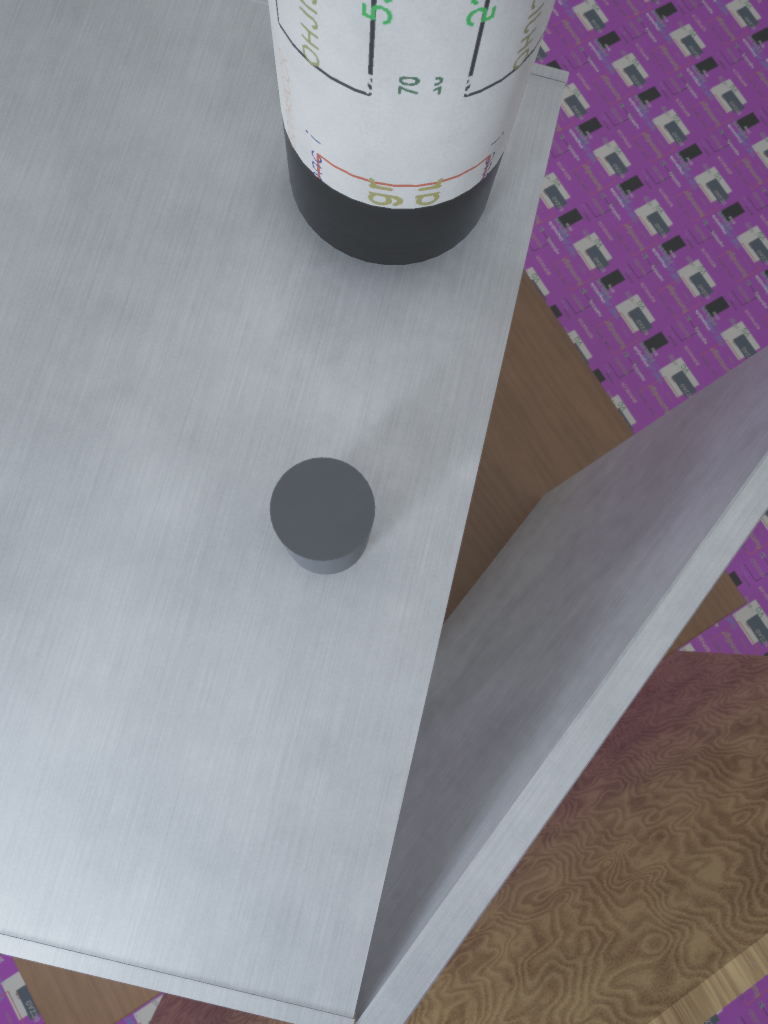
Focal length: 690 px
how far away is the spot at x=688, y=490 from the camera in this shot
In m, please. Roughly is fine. 0.35
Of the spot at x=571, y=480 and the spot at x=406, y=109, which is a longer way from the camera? spot at x=571, y=480
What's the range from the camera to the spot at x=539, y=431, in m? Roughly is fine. 0.89
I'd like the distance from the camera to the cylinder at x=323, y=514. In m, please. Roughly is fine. 0.22
